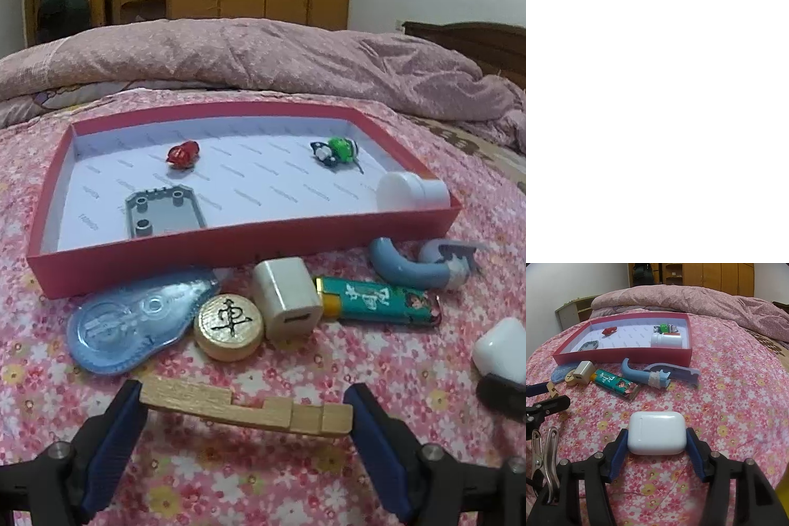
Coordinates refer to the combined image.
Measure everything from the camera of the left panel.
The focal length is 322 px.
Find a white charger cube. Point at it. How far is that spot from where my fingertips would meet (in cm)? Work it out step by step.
Where the fingertips would meet: at (243, 384), depth ≈ 13.1 cm
White charger cube: at (288, 300), depth ≈ 13.6 cm
Forward = object depth − fingertip depth = 13.6 − 13.1 = 0.5 cm
Right of the fingertips ≈ 1.9 cm
Down from the fingertips ≈ -3.5 cm
Straight-line distance = √(forward² + right² + down²) = √(0.5² + 1.9² + (-3.5)²) = 4.0 cm
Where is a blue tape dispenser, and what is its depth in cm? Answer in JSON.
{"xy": [131, 327], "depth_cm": 13.6}
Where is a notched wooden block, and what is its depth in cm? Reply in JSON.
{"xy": [241, 412], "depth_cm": 10.5}
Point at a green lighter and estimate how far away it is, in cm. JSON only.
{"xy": [383, 302], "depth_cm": 15.8}
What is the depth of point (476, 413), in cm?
13.2
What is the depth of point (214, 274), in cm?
15.9
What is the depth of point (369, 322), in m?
0.161
